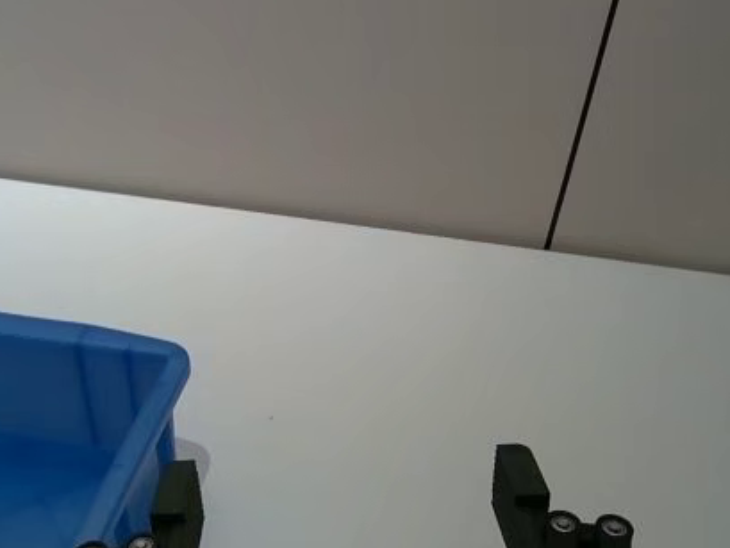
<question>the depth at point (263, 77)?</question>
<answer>Roughly 495 mm.</answer>
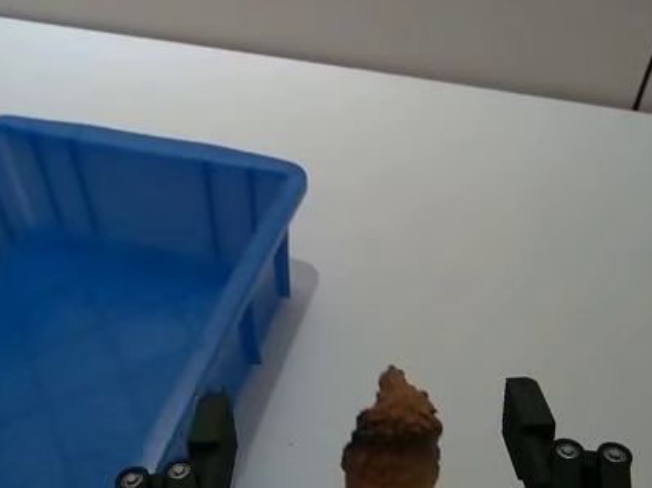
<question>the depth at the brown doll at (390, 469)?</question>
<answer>Roughly 214 mm.</answer>
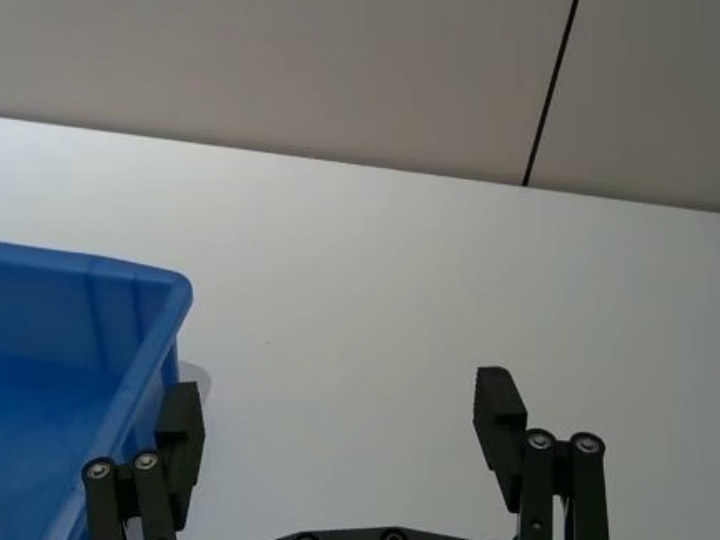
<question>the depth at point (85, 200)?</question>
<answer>Roughly 462 mm.</answer>
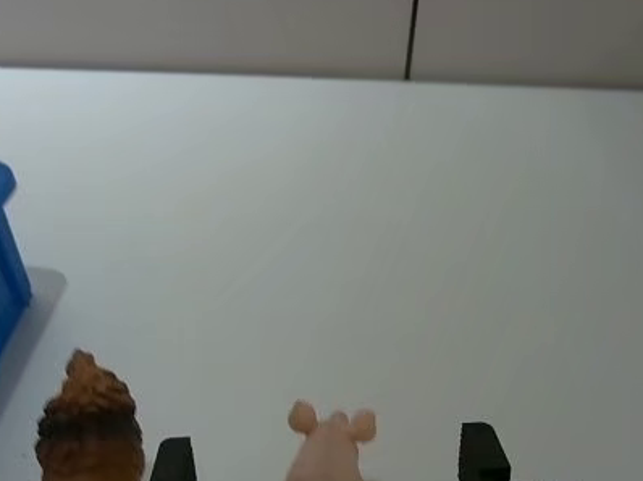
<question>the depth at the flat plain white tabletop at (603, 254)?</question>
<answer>Roughly 367 mm.</answer>
